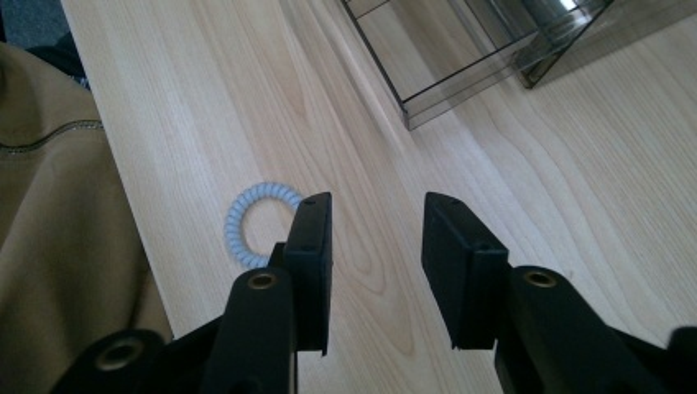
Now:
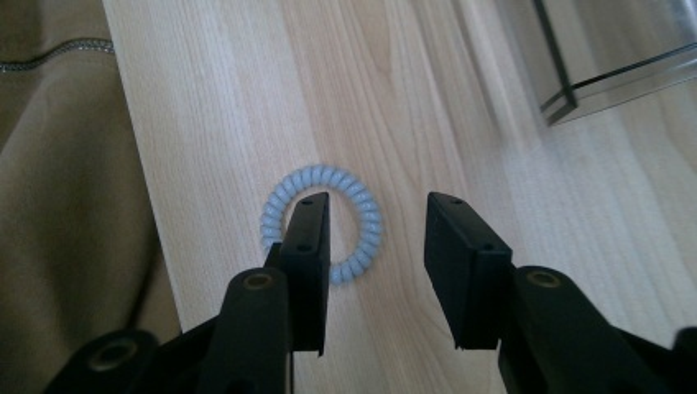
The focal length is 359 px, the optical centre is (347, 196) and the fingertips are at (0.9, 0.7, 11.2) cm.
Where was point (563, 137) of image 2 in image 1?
[428, 139]
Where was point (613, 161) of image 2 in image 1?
[466, 151]
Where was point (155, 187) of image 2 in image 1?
[141, 220]
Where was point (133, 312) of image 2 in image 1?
[131, 317]
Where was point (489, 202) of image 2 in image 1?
[387, 191]
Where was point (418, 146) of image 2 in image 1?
[332, 160]
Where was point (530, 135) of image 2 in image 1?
[407, 141]
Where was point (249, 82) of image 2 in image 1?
[206, 134]
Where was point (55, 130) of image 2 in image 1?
[59, 187]
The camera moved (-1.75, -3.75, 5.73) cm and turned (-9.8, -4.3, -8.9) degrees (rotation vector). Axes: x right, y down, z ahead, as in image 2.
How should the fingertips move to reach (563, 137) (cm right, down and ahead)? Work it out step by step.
In image 1: (428, 139)
Lens distortion: small
Without the rotation = (428, 139) rotated by (9.8, 4.3, 8.9) degrees = (474, 88)
Disparity in x = 474 - 563 = -89 px
Pixels from centre = 474 - 347 = 127 px
Depth = (focal length · move right - pixels from centre · move ahead) / disparity = (359 · (-1.75) - 127 · 5.73) / (-89) = (-628.25 - 727.71) / (-89) = -1355.96 / (-89) = 15.2 cm
Right of the camera = (x - centre x) · depth / focal length = (563 - 347) · 15.2 / 359 = 9.1 cm
Down from the camera = (y - centre y) · depth / focal length = (137 - 196) · 15.2 / 359 = -2.5 cm
Offset = (right, down, depth) - fingertips = (9.1, -2.5, 15.2) - (0.9, 0.7, 11.2) = (8.2, -3.2, 4.0) cm
Between the fingers? no
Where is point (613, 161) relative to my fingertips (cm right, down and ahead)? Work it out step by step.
In image 1: (466, 151)
Lens distortion: small
Without the rotation = (466, 151) rotated by (9.8, 4.3, 8.9) degrees = (512, 107)
Disparity in x = 512 - 613 = -101 px
Pixels from centre = 512 - 347 = 165 px
Depth = (focal length · move right - pixels from centre · move ahead) / disparity = (359 · (-1.75) - 165 · 5.73) / (-101) = (-628.25 - 945.45) / (-101) = -1573.7 / (-101) = 15.6 cm
Right of the camera = (x - centre x) · depth / focal length = (613 - 347) · 15.6 / 359 = 11.6 cm
Down from the camera = (y - centre y) · depth / focal length = (161 - 196) · 15.6 / 359 = -1.5 cm
Offset = (right, down, depth) - fingertips = (11.6, -1.5, 15.6) - (0.9, 0.7, 11.2) = (10.7, -2.2, 4.4) cm
Between the fingers? no
